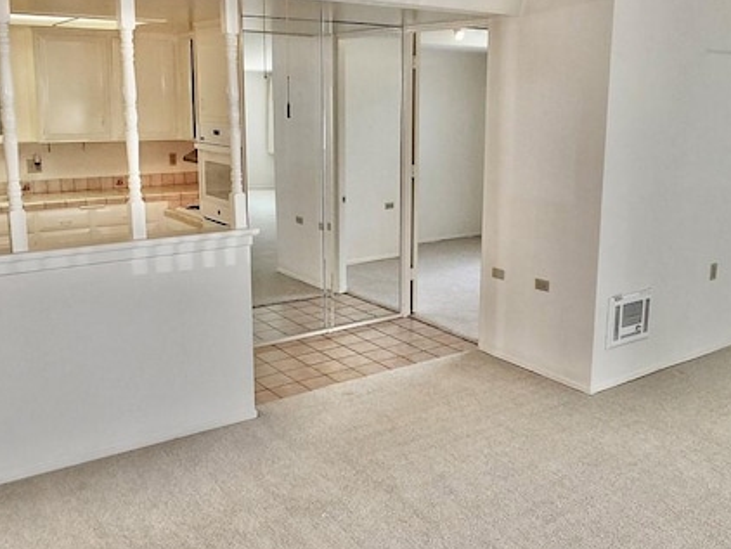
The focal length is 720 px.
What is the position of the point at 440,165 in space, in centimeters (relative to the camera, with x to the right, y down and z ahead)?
(91, -132, 862)

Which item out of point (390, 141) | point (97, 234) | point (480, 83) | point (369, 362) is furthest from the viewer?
point (480, 83)

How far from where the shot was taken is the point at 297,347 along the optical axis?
17.1 feet

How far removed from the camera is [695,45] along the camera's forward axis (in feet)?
14.1

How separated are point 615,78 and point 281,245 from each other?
302 centimetres

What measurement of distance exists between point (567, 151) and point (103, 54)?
3627mm

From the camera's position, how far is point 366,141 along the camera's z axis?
6.03 m

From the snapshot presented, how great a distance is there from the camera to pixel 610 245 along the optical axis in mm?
4140

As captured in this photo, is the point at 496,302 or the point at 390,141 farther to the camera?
the point at 390,141

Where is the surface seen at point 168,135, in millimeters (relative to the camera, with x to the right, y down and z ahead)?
(-1583, -1123, 5854)

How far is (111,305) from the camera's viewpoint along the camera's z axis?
11.5ft

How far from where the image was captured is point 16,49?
535 centimetres

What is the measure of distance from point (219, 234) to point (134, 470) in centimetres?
119

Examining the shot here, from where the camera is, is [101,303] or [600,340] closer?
[101,303]

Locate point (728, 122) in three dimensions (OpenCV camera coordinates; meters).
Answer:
(2.42, -1.01, 4.67)

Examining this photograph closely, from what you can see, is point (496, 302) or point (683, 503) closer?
point (683, 503)

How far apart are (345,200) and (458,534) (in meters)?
3.56

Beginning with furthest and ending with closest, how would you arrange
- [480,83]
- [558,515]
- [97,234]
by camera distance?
[480,83]
[97,234]
[558,515]

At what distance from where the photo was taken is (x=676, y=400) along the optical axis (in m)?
4.20

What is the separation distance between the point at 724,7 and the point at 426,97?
427 centimetres

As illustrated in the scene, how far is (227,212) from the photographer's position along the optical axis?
13.0ft

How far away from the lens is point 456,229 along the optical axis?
8.94 metres

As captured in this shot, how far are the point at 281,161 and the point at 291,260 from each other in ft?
2.78
